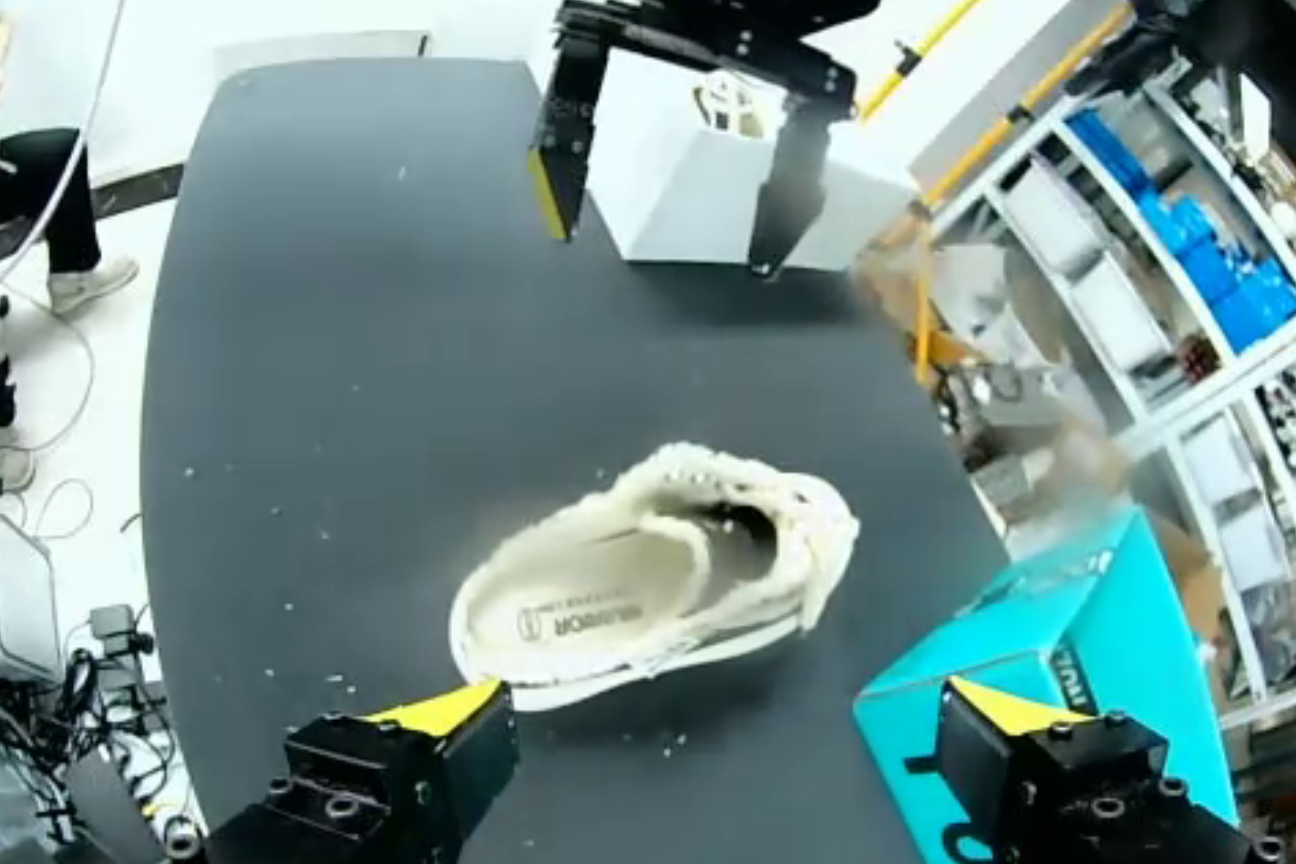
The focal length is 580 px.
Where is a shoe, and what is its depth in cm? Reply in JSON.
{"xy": [709, 556], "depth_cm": 27.3}
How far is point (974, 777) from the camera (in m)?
0.084
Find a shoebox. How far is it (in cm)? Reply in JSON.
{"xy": [1116, 624], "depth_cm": 46.1}
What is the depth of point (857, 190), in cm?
49.2
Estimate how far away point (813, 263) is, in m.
0.597
